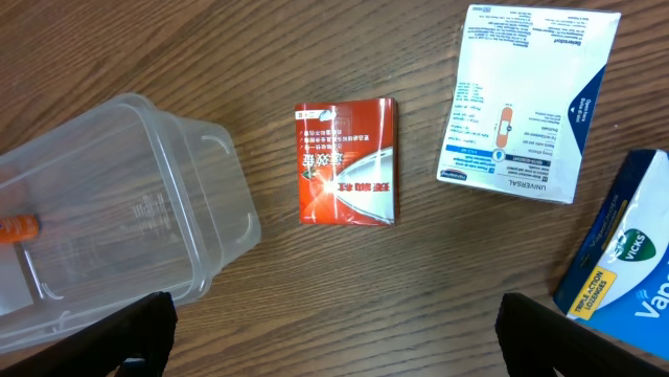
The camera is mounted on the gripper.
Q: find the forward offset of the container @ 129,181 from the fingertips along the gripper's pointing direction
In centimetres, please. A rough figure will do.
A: Ignoring sideways offset, the container @ 129,181 is ahead of the fingertips along the tool axis by 23 centimetres.
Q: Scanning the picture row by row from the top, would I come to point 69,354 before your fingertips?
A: No.
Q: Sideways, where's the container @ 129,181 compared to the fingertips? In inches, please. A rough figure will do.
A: The left/right displacement of the container @ 129,181 relative to the tool tip is 8 inches left.
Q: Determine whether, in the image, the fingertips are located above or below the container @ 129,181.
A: In the image, the fingertips are below the container @ 129,181.
